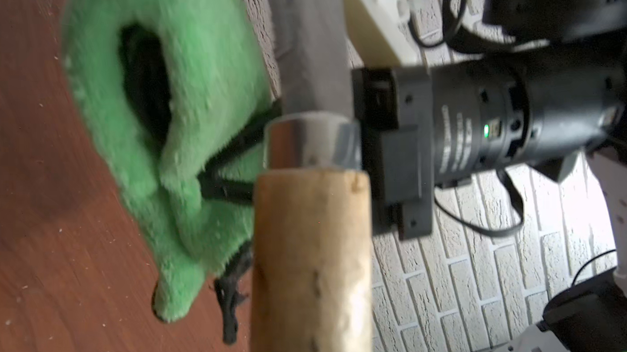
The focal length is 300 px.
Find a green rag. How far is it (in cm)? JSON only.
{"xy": [159, 2], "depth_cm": 9.1}
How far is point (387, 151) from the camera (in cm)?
11.4
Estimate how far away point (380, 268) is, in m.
0.64
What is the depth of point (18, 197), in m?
0.17
